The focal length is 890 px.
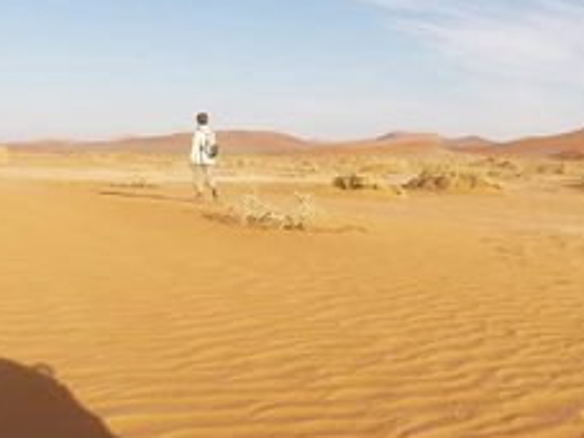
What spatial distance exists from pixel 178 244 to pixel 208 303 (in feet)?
11.6

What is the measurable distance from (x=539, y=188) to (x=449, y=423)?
23.3 meters

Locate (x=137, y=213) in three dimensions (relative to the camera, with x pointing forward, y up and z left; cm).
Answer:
(1427, 8, 250)

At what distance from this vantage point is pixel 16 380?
16.9 feet

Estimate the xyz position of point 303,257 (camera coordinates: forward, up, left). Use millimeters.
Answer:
(10169, -438, -125)

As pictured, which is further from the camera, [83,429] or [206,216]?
[206,216]

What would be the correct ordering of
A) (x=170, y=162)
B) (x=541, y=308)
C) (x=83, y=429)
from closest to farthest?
(x=83, y=429)
(x=541, y=308)
(x=170, y=162)

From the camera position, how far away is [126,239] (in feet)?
36.8

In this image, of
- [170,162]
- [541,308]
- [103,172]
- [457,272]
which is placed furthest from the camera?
[170,162]

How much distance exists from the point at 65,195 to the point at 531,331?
12197 mm

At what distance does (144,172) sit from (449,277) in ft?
82.9

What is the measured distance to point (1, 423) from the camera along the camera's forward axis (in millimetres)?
4378

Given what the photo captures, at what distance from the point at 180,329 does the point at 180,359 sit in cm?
84

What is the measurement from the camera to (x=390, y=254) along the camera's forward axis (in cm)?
1053

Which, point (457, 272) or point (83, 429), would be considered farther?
point (457, 272)

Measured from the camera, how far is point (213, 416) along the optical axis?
4.65 metres

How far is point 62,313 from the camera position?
6949 millimetres

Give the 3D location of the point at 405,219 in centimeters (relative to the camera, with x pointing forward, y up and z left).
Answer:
(1597, 0, -203)

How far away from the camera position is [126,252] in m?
10.2

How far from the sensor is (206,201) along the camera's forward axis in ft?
57.3

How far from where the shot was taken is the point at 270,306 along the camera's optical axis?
7444 mm

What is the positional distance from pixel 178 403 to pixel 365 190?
59.9 feet

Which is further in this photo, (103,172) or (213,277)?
(103,172)
